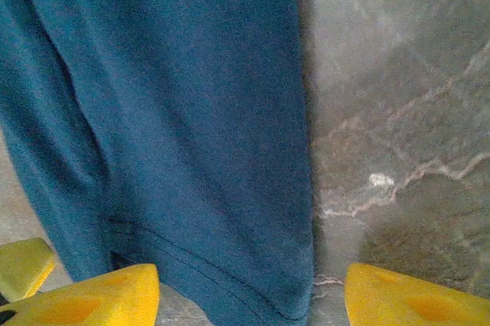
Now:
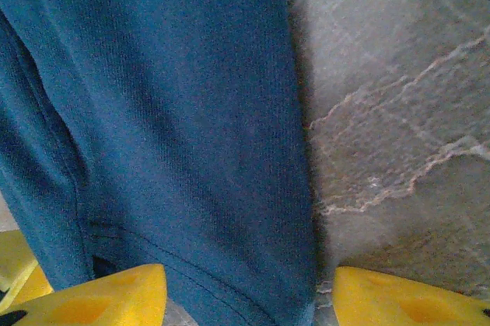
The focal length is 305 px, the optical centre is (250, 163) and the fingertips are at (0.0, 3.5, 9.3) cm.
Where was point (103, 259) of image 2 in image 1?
[116, 253]
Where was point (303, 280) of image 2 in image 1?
[301, 273]
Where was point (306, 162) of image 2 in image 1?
[308, 172]
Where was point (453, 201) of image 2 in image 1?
[425, 209]
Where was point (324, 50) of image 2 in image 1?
[327, 85]
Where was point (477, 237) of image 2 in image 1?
[443, 239]
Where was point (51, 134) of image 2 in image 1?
[80, 139]
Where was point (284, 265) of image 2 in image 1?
[287, 260]
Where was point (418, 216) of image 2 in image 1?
[397, 221]
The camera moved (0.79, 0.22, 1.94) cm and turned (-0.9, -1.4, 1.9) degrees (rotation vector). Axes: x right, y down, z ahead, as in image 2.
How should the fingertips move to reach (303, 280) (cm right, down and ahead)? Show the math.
Same point in image 1: (301, 273)
Lens distortion: small
With the camera's turn undone = (301, 273) rotated by (0.9, 1.4, -1.9) degrees = (312, 266)
Parallax in y = 266 - 280 = -14 px
Pixels from centre = 266 - 163 = 103 px
Depth = (focal length × move down - pixels from centre × move ahead) / parallax = (305 × 0.22 - 103 × 1.94) / (-14) = (67.1 - 199.82) / (-14) = -132.72 / (-14) = 9.5 cm
Right of the camera = (x - centre x) × depth / focal length = (303 - 250) × 9.5 / 305 = 1.7 cm
Down from the camera = (y - centre y) × depth / focal length = (280 - 163) × 9.5 / 305 = 3.6 cm
Offset = (right, down, depth) - fingertips = (1.7, 3.6, 9.5) - (0.0, 3.5, 9.3) = (1.7, 0.1, 0.2) cm
Between the fingers? yes
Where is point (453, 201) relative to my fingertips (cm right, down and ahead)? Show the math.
Same point in image 1: (425, 209)
Lens distortion: small
With the camera's turn undone = (425, 209) rotated by (0.9, 1.4, -1.9) degrees = (436, 199)
Parallax in x = 436 - 453 = -17 px
Pixels from centre = 436 - 250 = 186 px
Depth = (focal length × move right - pixels from centre × move ahead) / parallax = (305 × 0.79 - 186 × 1.94) / (-17) = (240.95 - 360.84) / (-17) = -119.89 / (-17) = 7.1 cm
Right of the camera = (x - centre x) × depth / focal length = (453 - 250) × 7.1 / 305 = 4.7 cm
Down from the camera = (y - centre y) × depth / focal length = (201 - 163) × 7.1 / 305 = 0.9 cm
Offset = (right, down, depth) - fingertips = (4.7, 0.9, 7.1) - (0.0, 3.5, 9.3) = (4.7, -2.6, -2.2) cm
Between the fingers? no
